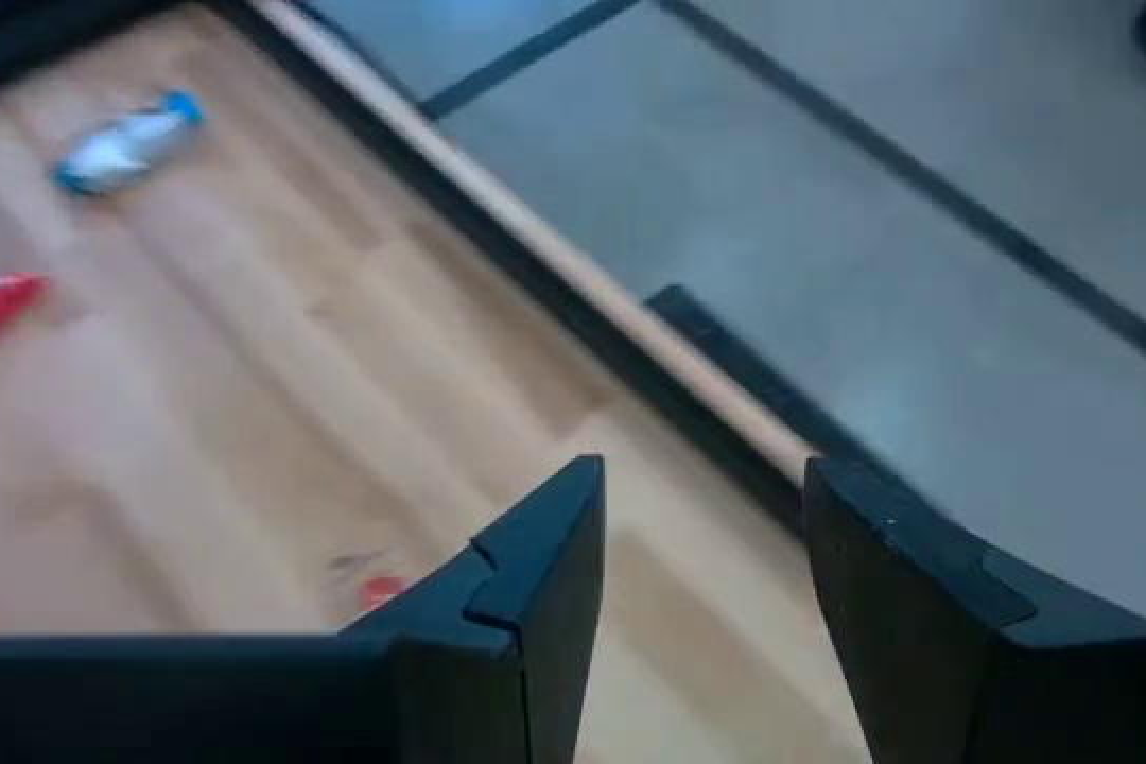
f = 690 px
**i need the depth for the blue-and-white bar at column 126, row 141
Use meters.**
Approximately 0.422 m

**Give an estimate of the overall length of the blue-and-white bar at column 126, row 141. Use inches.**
Approximately 3.6 in

